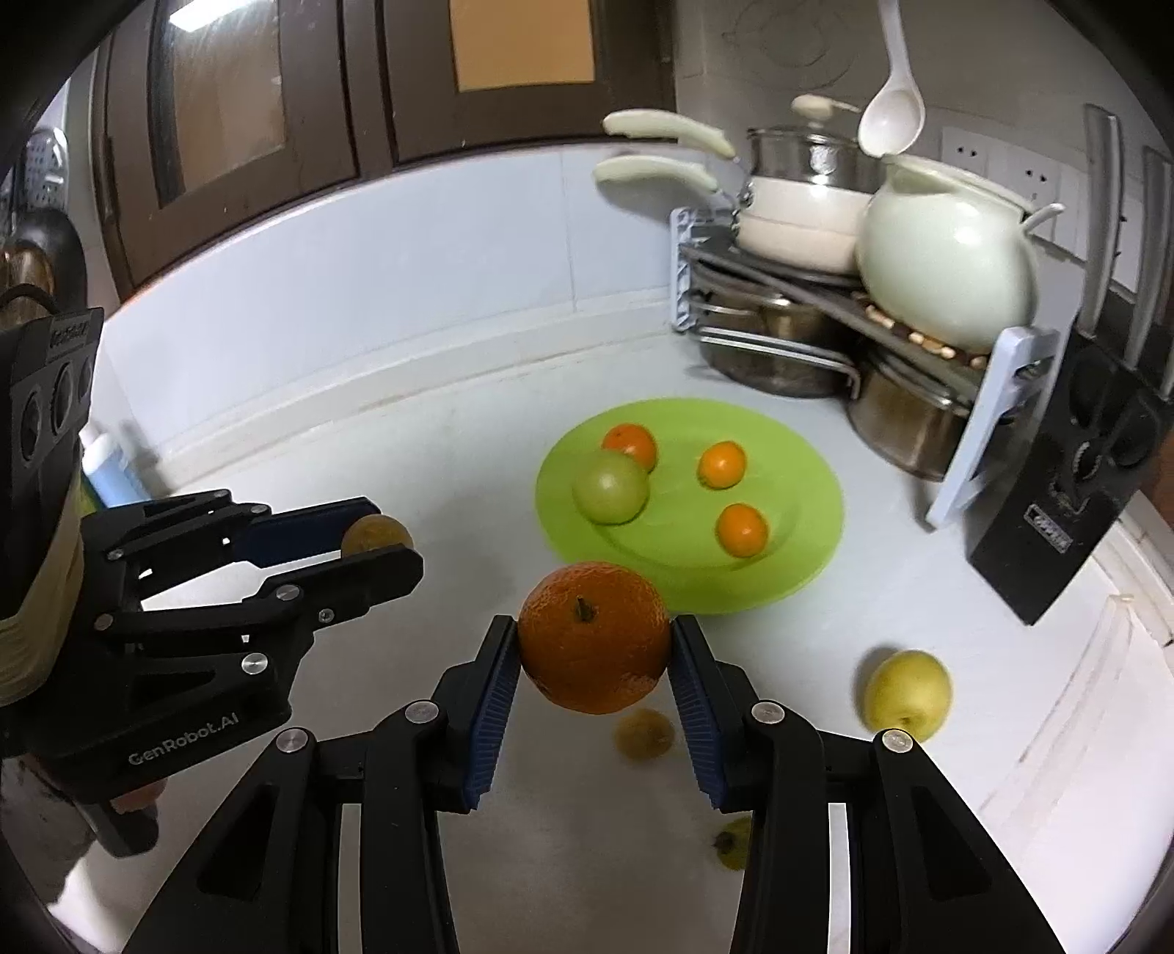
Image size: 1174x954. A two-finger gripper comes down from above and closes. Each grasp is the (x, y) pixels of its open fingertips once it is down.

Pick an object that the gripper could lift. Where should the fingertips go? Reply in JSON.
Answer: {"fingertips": [[644, 699], [647, 780]]}

